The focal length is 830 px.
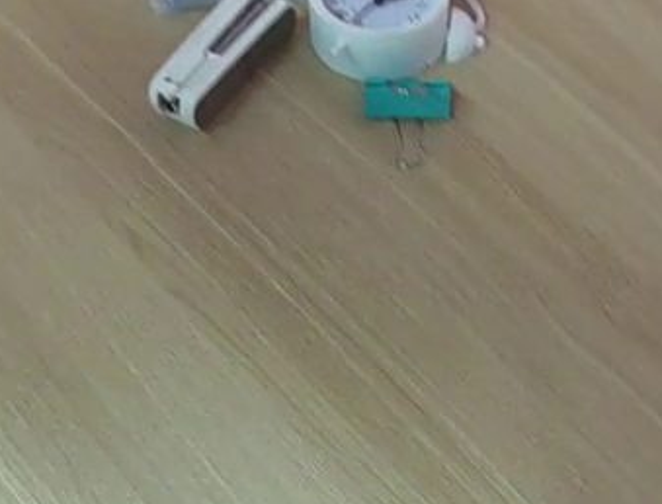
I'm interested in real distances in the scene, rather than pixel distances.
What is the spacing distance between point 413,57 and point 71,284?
0.782 feet

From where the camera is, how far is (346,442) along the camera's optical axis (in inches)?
15.62

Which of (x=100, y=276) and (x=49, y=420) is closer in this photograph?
(x=49, y=420)

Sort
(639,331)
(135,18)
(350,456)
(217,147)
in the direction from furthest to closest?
(135,18)
(217,147)
(639,331)
(350,456)

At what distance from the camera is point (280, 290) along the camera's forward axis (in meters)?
0.437

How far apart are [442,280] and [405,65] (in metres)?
0.139

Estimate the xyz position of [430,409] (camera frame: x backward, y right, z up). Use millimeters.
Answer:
(-403, 50, -77)

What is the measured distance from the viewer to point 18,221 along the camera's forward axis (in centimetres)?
46.7

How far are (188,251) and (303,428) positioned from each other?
12.0cm

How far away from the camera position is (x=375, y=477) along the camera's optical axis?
0.388 m

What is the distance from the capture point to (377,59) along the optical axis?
0.481 meters

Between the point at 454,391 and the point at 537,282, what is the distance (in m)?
0.079

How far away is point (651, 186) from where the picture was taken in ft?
1.517

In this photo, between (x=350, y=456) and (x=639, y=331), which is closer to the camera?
(x=350, y=456)

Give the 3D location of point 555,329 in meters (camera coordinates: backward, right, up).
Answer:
(-0.421, 0.118, -0.038)

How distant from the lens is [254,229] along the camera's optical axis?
456mm

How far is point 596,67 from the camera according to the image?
0.507m
